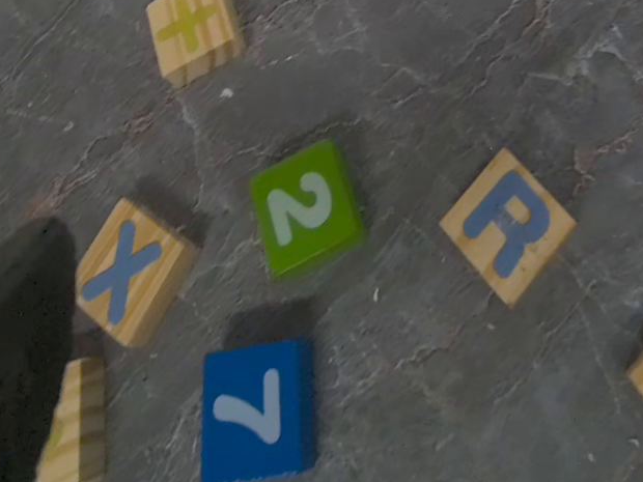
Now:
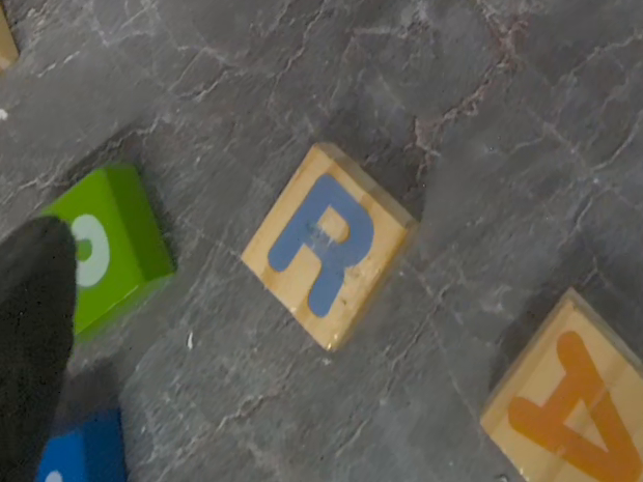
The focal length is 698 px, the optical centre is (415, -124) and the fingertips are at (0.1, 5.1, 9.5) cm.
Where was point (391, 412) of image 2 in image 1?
[543, 375]
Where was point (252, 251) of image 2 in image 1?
[449, 220]
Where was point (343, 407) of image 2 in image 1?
[503, 365]
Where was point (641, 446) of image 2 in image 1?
out of view
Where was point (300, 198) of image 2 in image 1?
[490, 185]
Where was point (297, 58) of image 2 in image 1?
[480, 87]
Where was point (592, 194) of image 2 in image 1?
out of view
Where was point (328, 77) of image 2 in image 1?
[504, 105]
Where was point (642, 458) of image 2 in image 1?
out of view
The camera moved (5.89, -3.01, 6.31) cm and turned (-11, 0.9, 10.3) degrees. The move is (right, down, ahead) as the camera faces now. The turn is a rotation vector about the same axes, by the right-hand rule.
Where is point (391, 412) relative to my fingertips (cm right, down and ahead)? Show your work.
Same point in image 1: (543, 375)
Lens distortion: small
Without the rotation = (543, 375) rotated by (11, -0.9, -10.3) degrees = (586, 169)
Shift in y = 169 − 412 = -243 px
Pixels from centre = 169 − (-124) = 293 px
Depth = (focal length × move down − pixels from centre × move ahead) / shift = (698 × (-3.01) − 293 × 6.31) / (-243) = (-2100.98 − 1848.83) / (-243) = -3949.81 / (-243) = 16.3 cm
Right of the camera ≈ -0.6 cm
Down from the camera ≈ 11.7 cm
From the fingertips = (right, down, depth) − fingertips = (-0.6, 11.7, 16.3) − (0.1, 5.1, 9.5) = (-0.7, 6.6, 6.8) cm
Between the fingers? no
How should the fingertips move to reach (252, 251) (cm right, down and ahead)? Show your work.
Same point in image 1: (449, 220)
Lens distortion: small
Without the rotation = (449, 220) rotated by (11, -0.9, -10.3) degrees = (481, 57)
Shift in x = 481 − 252 = 229 px
Pixels from centre = 481 − 415 = 66 px
Depth = (focal length × move right − pixels from centre × move ahead) / shift = (698 × 5.89 − 66 × 6.31) / 229 = (4111.22 − 416.46) / 229 = 3694.76 / 229 = 16.1 cm
Right of the camera ≈ -3.8 cm
Down from the camera ≈ 8.1 cm
From the fingertips = (right, down, depth) − fingertips = (-3.8, 8.1, 16.1) − (0.1, 5.1, 9.5) = (-3.9, 3.0, 6.6) cm
Between the fingers? no
